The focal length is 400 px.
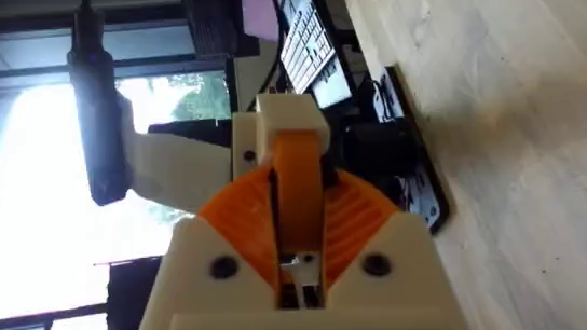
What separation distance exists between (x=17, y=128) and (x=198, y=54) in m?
1.68

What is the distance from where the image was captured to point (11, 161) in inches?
112.62

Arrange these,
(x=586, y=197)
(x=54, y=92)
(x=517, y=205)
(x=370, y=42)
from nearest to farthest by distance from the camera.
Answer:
(x=586, y=197) → (x=517, y=205) → (x=370, y=42) → (x=54, y=92)

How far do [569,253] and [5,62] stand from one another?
4153 millimetres

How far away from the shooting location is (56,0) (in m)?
3.24

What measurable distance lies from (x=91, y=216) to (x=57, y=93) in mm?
1215

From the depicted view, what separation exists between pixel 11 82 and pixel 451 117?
3804mm

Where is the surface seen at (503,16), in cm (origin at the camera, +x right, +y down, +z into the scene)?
(14.7, -10.4, 27.8)

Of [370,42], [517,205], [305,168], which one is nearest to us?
[305,168]

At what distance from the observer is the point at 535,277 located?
273mm

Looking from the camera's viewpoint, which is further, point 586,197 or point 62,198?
point 62,198

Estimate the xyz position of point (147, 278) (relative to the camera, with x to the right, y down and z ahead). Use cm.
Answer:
(-75.5, 58.9, 203.4)

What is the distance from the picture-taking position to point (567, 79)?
23.2 cm

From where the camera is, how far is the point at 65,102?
3.17 meters

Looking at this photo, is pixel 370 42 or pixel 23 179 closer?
pixel 370 42

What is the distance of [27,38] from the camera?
332.2 centimetres

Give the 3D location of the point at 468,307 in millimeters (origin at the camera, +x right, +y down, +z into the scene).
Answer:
(159, 130, 361)

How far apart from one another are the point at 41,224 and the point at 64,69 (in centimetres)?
138.6

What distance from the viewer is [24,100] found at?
3.15 meters

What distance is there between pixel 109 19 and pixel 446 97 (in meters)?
3.57

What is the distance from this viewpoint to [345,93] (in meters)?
0.73

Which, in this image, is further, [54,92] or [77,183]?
[54,92]

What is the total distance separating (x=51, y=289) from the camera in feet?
7.92
